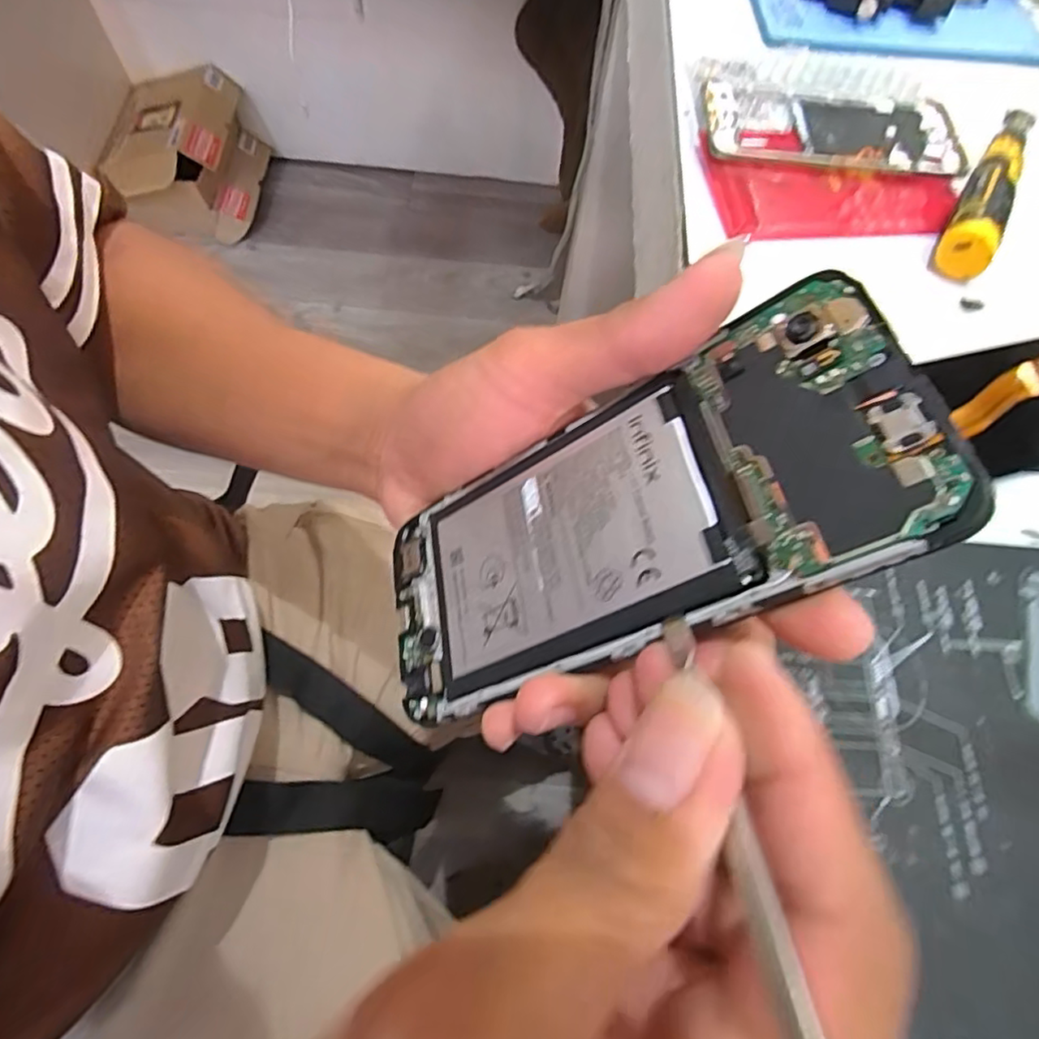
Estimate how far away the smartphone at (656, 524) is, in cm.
16.8
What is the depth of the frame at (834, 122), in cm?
40.0
